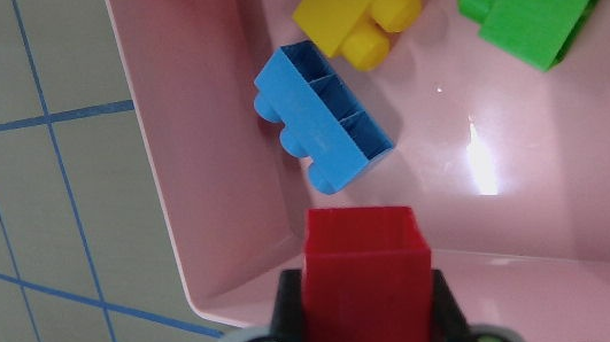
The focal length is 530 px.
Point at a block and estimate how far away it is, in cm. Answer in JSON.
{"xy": [302, 94], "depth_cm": 34.1}
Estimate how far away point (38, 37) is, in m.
0.595
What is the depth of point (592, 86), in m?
0.270
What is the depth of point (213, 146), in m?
0.376
